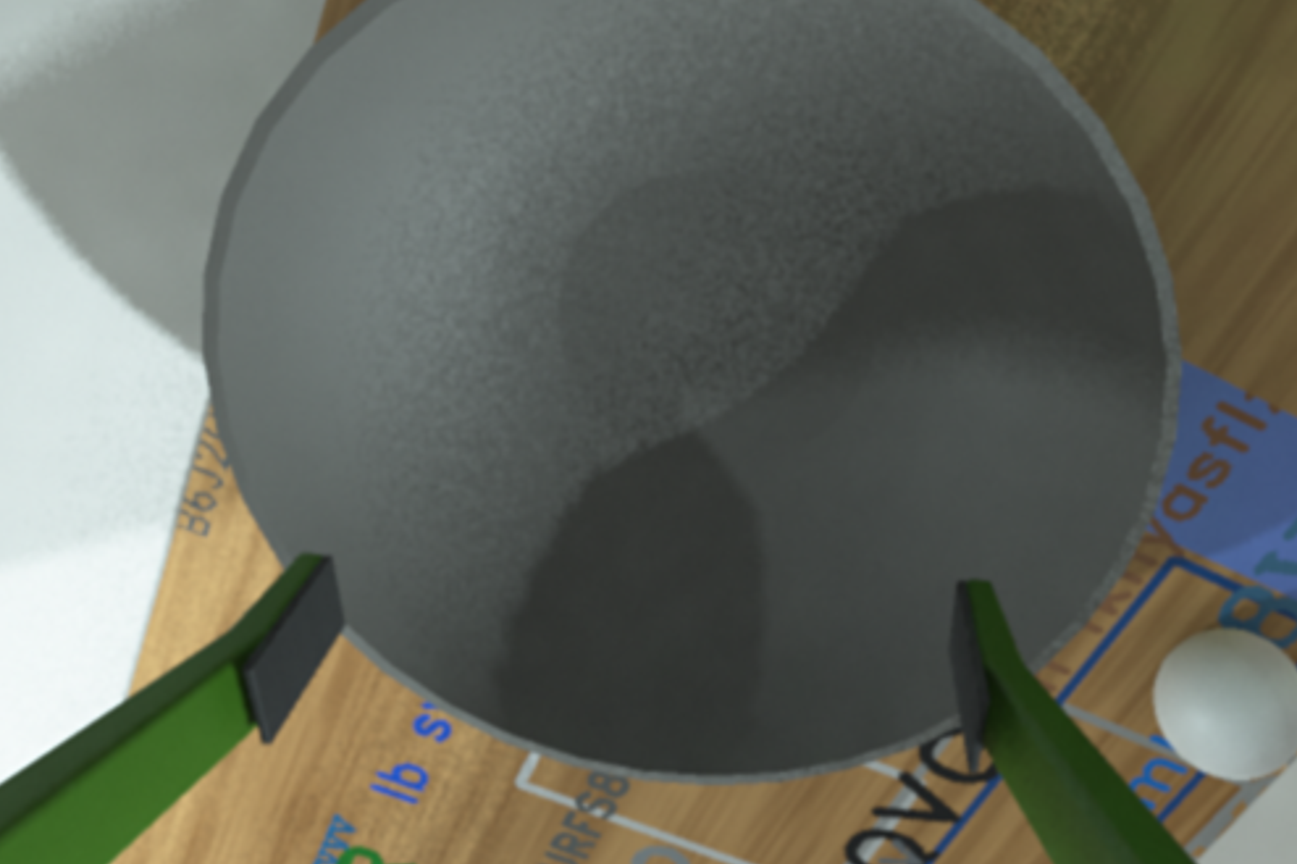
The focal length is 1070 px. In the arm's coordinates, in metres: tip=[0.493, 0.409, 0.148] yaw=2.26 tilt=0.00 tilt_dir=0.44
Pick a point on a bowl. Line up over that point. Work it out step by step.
Bowl: at (689, 340)
Spot straight below the gripper: (709, 333)
Offset right in the image ~ -0.005 m
Offset up in the image ~ -0.003 m
Image right, in the arm's axes = (cos(yaw), sin(yaw)) = (cos(2.26), sin(2.26)) = (-0.636, 0.772)
Image up, in the arm's axes = (-sin(yaw), cos(yaw)) = (-0.772, -0.636)
Move = offset right * image right + offset up * image up = -0.005 * (-0.636, 0.772) + (-0.003) * (-0.772, -0.636) = (0.005, -0.002) m
New position = tip + move = (0.493, 0.409) + (0.005, -0.002) = (0.498, 0.407) m
Length of the move = sqrt(0.005**2 + (-0.002)**2) = 0.005 m
Already lined up (within 0.02 m)? 0.005 < 0.02, so yes
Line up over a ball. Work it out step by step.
Ball: at (1232, 705)
Spot straight below the gripper: (709, 333)
Offset right in the image ~ 0.138 m
Offset up in the image ~ -0.084 m
Image right, in the arm's axes = (cos(yaw), sin(yaw)) = (cos(2.26), sin(2.26)) = (-0.636, 0.772)
Image up, in the arm's axes = (-sin(yaw), cos(yaw)) = (-0.772, -0.636)
Move = offset right * image right + offset up * image up = 0.138 * (-0.636, 0.772) + (-0.084) * (-0.772, -0.636) = (-0.023, 0.160) m
New position = tip + move = (0.493, 0.409) + (-0.023, 0.160) = (0.470, 0.569) m
Length of the move = sqrt((-0.023)**2 + 0.160**2) = 0.162 m
Already lined up (within 0.02 m)? 0.162 >= 0.02, so no
